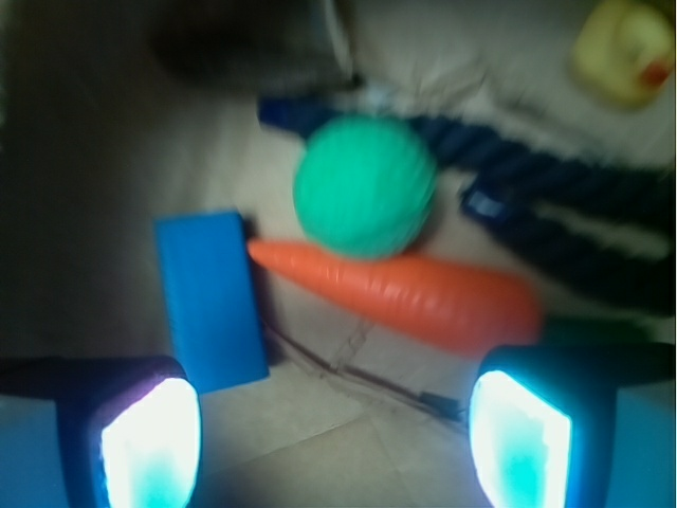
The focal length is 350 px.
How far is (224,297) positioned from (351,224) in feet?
0.190

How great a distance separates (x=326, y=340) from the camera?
0.425ft

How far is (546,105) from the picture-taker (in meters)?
0.106

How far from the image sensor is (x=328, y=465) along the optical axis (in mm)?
131

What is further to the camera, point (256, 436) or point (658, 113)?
point (256, 436)

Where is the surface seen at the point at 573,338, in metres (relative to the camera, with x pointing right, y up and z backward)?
(0.074, -0.023, -0.098)

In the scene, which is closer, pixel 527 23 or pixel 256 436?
pixel 527 23

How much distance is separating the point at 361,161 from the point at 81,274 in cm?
10.8

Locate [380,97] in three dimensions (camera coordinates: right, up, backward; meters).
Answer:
(0.020, 0.056, -0.119)

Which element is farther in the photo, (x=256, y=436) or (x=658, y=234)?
(x=256, y=436)

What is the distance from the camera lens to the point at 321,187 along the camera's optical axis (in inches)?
3.51

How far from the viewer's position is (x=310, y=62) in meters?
0.110

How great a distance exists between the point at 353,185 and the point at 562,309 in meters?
0.080

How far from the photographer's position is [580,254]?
10.0 centimetres

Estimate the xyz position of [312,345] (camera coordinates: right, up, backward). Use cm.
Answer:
(-0.3, -3.2, -13.1)

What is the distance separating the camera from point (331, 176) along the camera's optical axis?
88mm

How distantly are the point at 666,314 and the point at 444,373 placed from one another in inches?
2.78

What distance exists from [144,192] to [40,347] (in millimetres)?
66

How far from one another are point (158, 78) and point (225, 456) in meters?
0.150

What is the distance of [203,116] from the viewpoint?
0.133 metres

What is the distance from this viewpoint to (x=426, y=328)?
0.339 feet
